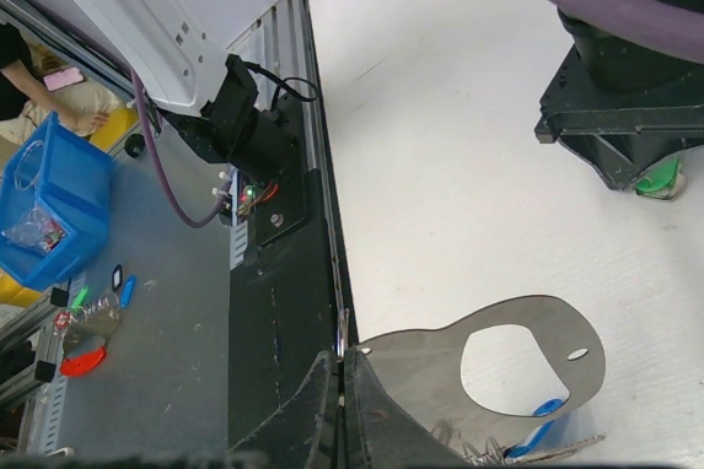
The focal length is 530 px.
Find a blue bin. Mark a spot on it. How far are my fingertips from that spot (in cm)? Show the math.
Where the fingertips would meet: pixel (342, 362), depth ≈ 14.9 cm
Blue bin: pixel (58, 168), depth ≈ 79.2 cm
Forward = object depth - fingertip depth = 79.2 - 14.9 = 64.3 cm
Right of the fingertips ≈ -43.3 cm
Down from the fingertips ≈ -21.4 cm
Distance = sqrt(forward^2 + right^2 + down^2) = sqrt(64.3^2 + (-43.3)^2 + (-21.4)^2) = 80.4 cm
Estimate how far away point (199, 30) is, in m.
0.454
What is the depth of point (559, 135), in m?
0.269
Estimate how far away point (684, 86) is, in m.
0.216
